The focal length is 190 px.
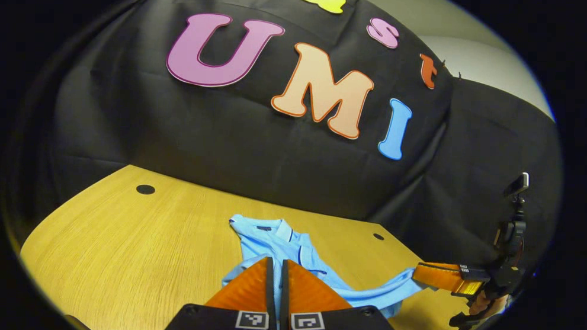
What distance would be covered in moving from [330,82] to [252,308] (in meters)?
0.623

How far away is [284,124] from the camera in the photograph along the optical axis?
542mm

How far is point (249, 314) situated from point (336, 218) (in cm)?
66.6

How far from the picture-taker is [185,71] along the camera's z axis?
1.344 feet

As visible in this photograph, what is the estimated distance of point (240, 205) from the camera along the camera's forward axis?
1.688 ft

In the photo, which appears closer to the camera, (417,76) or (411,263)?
(411,263)

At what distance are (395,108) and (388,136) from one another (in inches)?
5.29

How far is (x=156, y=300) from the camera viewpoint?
0.131 m

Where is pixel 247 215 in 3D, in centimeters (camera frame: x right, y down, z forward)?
(-12.2, 15.4, 48.1)

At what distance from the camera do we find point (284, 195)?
2.007ft

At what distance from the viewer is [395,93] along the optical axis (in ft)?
2.031

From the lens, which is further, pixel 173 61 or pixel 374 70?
pixel 374 70

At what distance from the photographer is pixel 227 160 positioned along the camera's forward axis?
20.72 inches

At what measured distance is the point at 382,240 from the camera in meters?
0.593

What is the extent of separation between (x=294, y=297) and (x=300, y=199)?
0.559 metres

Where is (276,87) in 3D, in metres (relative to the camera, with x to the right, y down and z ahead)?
(-0.044, -0.255, 0.504)

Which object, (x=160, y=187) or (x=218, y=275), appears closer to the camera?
(x=218, y=275)

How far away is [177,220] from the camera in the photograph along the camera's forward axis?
13.00 inches

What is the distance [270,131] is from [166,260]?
448 mm

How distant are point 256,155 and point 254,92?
209 millimetres

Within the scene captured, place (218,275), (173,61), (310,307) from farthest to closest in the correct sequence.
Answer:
(173,61)
(218,275)
(310,307)

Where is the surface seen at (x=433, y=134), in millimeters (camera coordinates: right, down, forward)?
(652, -179, 695)

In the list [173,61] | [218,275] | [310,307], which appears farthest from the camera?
[173,61]
